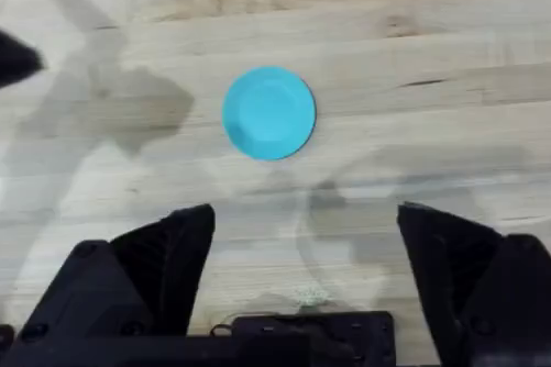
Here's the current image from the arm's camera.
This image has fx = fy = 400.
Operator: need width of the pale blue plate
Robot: 11.5 centimeters
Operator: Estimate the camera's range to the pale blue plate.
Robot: 49.6 centimeters
